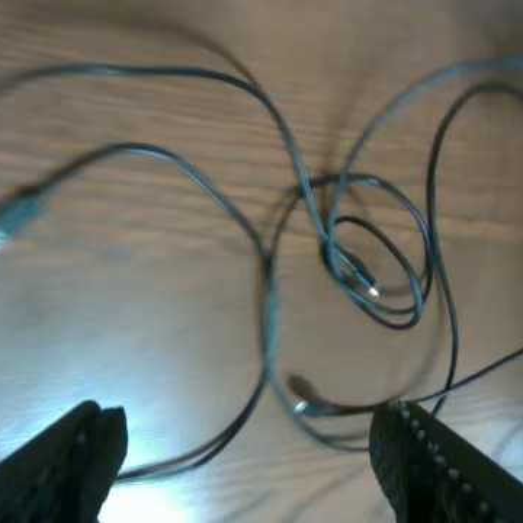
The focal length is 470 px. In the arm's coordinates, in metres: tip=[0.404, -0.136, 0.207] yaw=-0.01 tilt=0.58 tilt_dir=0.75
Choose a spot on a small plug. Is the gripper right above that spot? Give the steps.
Small plug: at (12, 215)
Spot straight below the gripper: (98, 294)
Offset right in the image ≈ -0.046 m
Offset up in the image ≈ 0.048 m
Image right, in the arm's axes = (cos(yaw), sin(yaw)) = (cos(-0.01), sin(-0.01)) = (1.000, -0.010)
Image up, in the arm's axes = (-sin(yaw), cos(yaw)) = (0.010, 1.000)
Move = offset right · image right + offset up · image up = -0.046 · (1.000, -0.010) + 0.048 · (0.010, 1.000) = (-0.046, 0.048) m
New position = tip + move = (0.404, -0.136) + (-0.046, 0.048) = (0.358, -0.088) m
Distance to move = √((-0.046)² + 0.048²) = 0.066 m
Lined up (within 0.02 m)? 0.066 ≥ 0.02, so no
